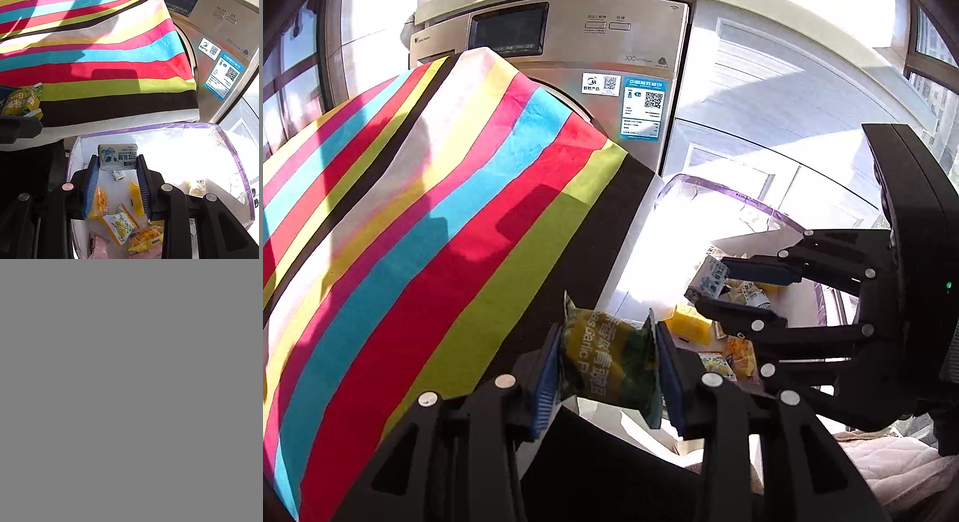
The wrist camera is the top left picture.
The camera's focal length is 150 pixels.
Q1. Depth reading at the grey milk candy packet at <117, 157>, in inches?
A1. Estimated at 4.5 inches.

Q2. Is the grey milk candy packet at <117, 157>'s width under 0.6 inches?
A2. No

